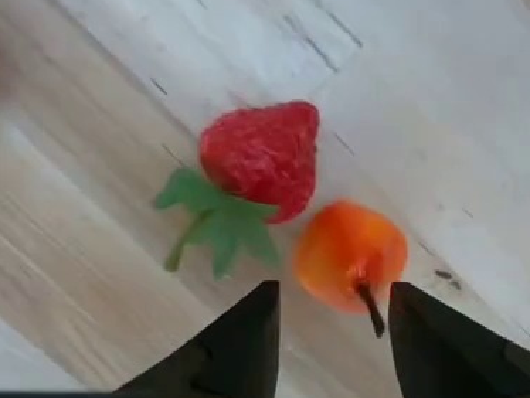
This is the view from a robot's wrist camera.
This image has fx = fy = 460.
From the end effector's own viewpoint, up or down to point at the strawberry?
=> up
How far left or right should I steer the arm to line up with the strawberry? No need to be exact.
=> left 0.02 metres
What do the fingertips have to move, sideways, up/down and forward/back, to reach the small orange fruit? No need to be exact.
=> right 0.00 metres, up 0.00 metres and forward 0.02 metres
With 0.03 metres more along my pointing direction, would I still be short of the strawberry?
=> no
